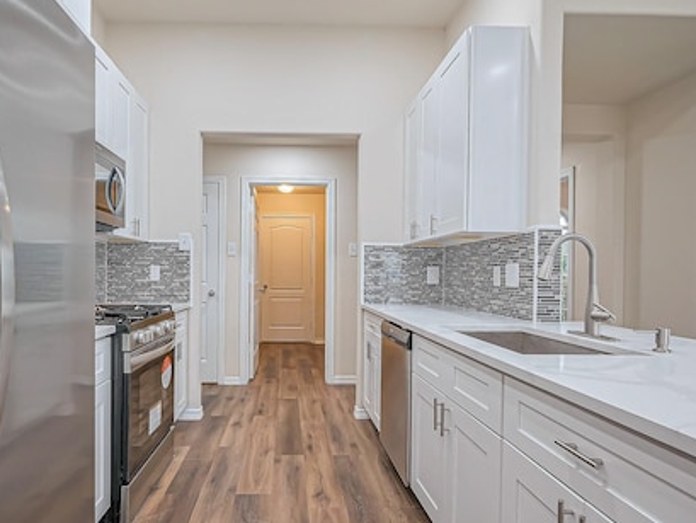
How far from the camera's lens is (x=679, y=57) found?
307 centimetres

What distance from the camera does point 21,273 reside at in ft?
2.60

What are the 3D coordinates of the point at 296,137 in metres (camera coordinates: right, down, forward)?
(-0.43, -0.99, 3.63)

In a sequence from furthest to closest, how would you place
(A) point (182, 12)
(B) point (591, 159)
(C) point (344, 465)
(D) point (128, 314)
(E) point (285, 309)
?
(E) point (285, 309)
(B) point (591, 159)
(A) point (182, 12)
(C) point (344, 465)
(D) point (128, 314)

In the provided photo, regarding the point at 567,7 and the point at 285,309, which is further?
the point at 285,309

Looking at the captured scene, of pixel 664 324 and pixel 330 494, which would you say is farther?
pixel 664 324

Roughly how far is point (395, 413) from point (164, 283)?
1.99 m

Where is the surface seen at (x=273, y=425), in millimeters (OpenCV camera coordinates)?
(-590, 1251, 3406)

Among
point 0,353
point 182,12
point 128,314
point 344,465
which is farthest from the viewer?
point 182,12

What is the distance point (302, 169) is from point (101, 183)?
295 centimetres

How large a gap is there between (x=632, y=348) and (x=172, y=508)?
6.83 feet

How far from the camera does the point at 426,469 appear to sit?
2.11m

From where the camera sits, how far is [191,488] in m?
2.33

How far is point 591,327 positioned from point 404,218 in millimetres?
1924

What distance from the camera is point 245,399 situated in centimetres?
409

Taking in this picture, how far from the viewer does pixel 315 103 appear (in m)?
3.58

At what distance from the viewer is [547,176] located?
240 centimetres

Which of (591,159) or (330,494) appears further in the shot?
(591,159)

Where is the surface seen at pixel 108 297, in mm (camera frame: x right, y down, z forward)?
(-1883, 280, 3347)

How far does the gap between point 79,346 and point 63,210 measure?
33 centimetres

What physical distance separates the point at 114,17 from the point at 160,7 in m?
0.41

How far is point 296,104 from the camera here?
355cm

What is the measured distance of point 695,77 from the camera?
3.31 m
